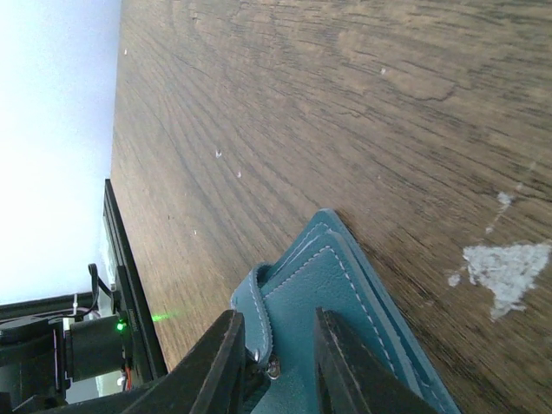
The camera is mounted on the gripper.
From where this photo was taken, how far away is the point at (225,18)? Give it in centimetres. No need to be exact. 18cm
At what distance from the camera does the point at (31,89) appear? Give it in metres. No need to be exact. 0.47m
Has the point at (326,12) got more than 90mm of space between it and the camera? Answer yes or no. yes
